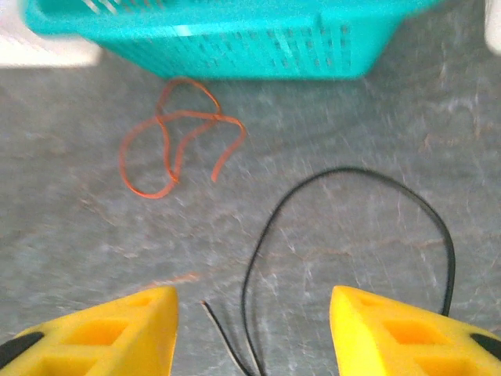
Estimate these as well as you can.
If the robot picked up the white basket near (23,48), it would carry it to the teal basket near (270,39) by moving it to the right in the frame.
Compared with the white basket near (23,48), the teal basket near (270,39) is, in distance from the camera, closer.
